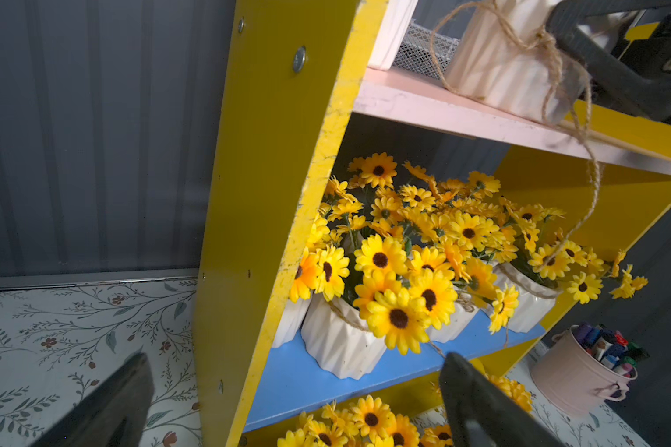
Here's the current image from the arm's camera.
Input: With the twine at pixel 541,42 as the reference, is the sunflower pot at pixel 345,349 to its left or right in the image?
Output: left
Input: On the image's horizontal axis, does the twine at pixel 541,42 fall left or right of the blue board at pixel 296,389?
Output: right
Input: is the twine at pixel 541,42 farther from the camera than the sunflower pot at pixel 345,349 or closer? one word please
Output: closer
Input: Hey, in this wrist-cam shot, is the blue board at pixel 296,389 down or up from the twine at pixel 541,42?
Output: down
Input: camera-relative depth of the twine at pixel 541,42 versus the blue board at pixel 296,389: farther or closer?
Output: closer
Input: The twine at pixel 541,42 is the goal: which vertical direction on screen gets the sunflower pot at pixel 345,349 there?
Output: up
